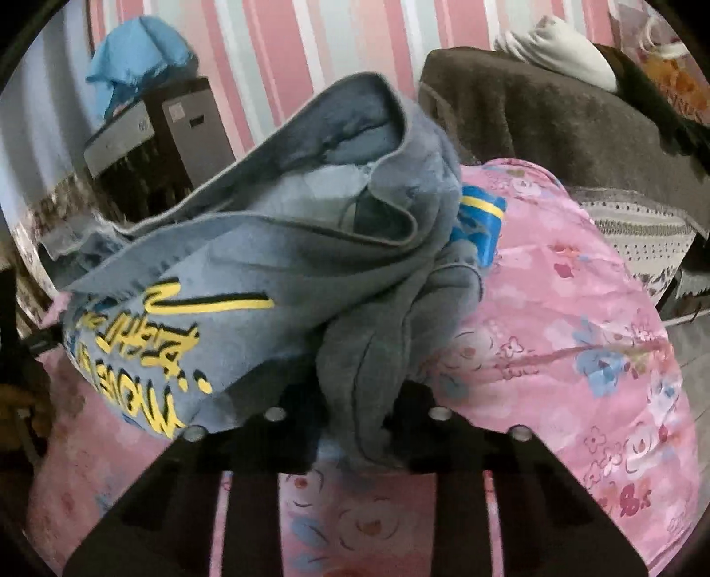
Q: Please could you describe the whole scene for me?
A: A crumpled denim garment with yellow and black lettering lies on a pink floral cover, with dark gripper jaws reaching in from the bottom of the view. Behind it are a dark boxy object with a light blue cloth on top and a piece of furniture draped in a brown cover. The background has pink, white and pale green vertical stripes.
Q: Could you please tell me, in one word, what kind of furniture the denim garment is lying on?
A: Bed
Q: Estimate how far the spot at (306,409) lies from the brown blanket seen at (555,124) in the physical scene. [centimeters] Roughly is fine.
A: 42
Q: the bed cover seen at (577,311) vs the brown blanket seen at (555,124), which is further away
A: brown blanket
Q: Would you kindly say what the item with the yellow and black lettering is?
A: It is a crumpled blue denim garment.
